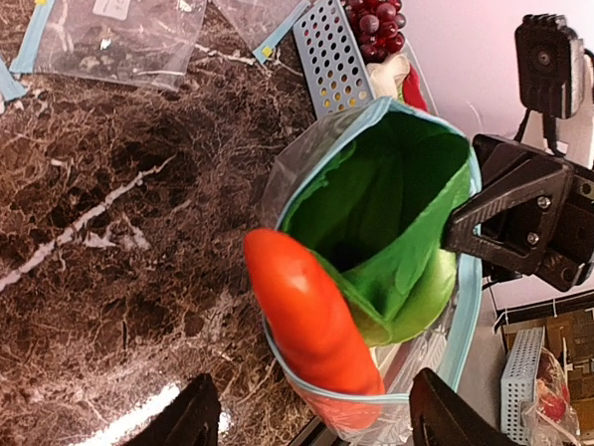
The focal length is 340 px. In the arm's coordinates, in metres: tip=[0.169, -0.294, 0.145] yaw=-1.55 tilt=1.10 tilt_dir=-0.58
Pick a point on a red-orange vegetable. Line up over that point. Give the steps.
Red-orange vegetable: pixel (317, 336)
Where the gripper would land: (145, 359)
Error right in the picture ≈ -0.005 m, ignoring height (the point only appears right of the landing spot because of the viewpoint)
Error up in the picture ≈ 0.016 m
Picture right, in the arm's axes = (cos(yaw), sin(yaw)) = (cos(-1.55), sin(-1.55)) = (0.021, -1.000)
Picture up, in the arm's axes = (-sin(yaw), cos(yaw)) = (1.000, 0.021)
Move = error right × picture right + error up × picture up = -0.005 × (0.021, -1.000) + 0.016 × (1.000, 0.021) = (0.016, 0.005) m
Target = tip + move = (0.169, -0.294) + (0.016, 0.005) = (0.185, -0.289) m
Length of the move = √(0.016² + 0.005²) = 0.017 m
Already lined up (within 0.02 m)? 0.017 < 0.02, so yes
